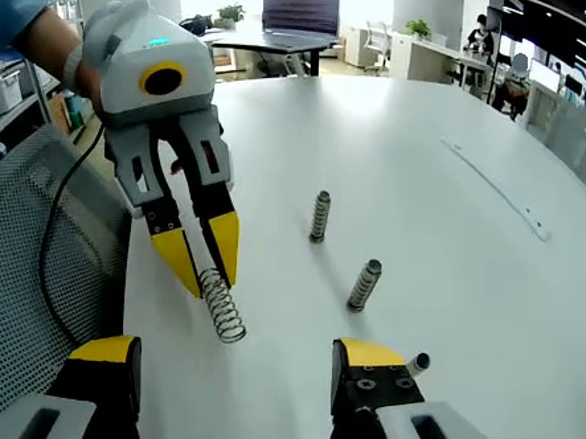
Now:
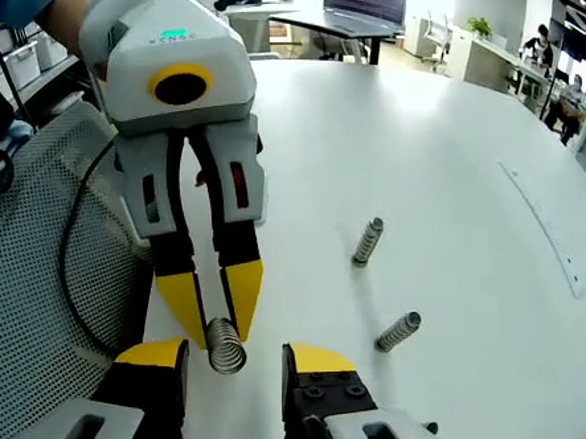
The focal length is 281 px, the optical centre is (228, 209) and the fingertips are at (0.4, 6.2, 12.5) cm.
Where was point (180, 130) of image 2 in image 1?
[159, 120]
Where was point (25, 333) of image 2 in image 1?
[8, 335]
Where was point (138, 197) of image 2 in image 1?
[129, 175]
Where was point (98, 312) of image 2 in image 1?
[76, 317]
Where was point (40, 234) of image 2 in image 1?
[18, 243]
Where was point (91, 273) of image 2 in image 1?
[68, 281]
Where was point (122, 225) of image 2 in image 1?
[90, 243]
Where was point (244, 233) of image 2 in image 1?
[218, 194]
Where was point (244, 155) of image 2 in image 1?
[210, 134]
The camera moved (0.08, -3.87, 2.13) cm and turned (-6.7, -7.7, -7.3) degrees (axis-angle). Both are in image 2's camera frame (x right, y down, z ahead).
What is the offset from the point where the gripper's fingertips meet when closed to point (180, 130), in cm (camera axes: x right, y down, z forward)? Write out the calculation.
Same point in image 1: (159, 120)
Lens distortion: small
Corrected for the turn = (159, 120) rotated by (6.7, 7.7, 7.3) degrees = (210, 79)
Parallax in y = 79 - 130 = -51 px
Pixels from centre = 79 - 209 = -130 px
Depth = (focal length * move down - pixels from centre * move ahead) / parallax = (281 * (-3.87) - (-130) * 2.13) / (-51) = (-1087.47 - (-276.9)) / (-51) = -810.57 / (-51) = 15.9 cm
Right of the camera: about -2.8 cm
Down from the camera: about -4.7 cm
Offset = (right, down, depth) - fingertips = (-2.8, -4.7, 15.9) - (0.4, 6.2, 12.5) = (-3.2, -10.9, 3.4) cm
Between the fingers? no
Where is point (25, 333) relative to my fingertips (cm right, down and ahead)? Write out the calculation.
Same point in image 1: (8, 335)
Lens distortion: too large to triangulate
Depth by eye: about 15.9 cm
Right of the camera: about -15.7 cm
Down from the camera: about 9.6 cm
Offset = (right, down, depth) - fingertips = (-15.7, 9.6, 15.9) - (0.4, 6.2, 12.5) = (-16.1, 3.4, 3.4) cm
Between the fingers? no
